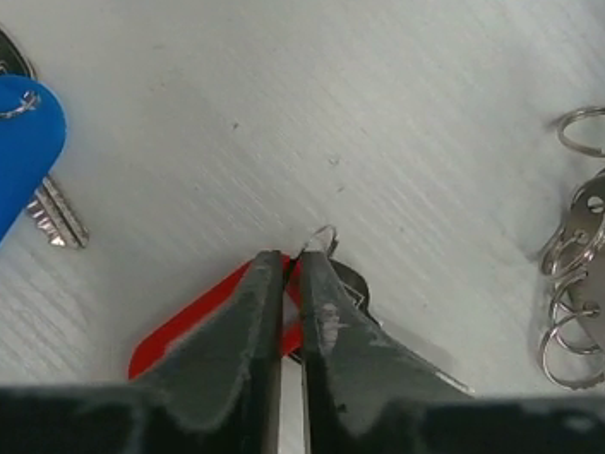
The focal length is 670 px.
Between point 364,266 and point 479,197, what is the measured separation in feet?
0.11

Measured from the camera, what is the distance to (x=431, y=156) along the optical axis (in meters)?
0.16

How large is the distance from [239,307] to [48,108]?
0.207 ft

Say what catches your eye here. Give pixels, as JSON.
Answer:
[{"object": "red-tagged key", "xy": [192, 322]}, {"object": "keyring", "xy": [593, 131]}]

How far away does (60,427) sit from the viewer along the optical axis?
3.3cm

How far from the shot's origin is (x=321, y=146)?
0.506ft

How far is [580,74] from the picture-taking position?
16.5 cm

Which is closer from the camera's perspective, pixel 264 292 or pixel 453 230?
pixel 264 292

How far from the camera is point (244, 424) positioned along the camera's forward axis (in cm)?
7.6

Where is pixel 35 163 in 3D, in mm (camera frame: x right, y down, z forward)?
(-56, -13, 138)

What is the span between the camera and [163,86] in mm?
146

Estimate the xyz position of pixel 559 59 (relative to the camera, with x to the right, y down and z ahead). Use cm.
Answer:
(6.4, -4.2, 16.3)

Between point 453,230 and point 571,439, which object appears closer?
point 571,439

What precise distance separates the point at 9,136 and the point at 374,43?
83 millimetres

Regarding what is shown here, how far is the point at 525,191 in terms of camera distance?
0.17 m

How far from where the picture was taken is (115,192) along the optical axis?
146 mm

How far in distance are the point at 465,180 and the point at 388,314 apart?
37 millimetres

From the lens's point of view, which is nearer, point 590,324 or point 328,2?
point 328,2
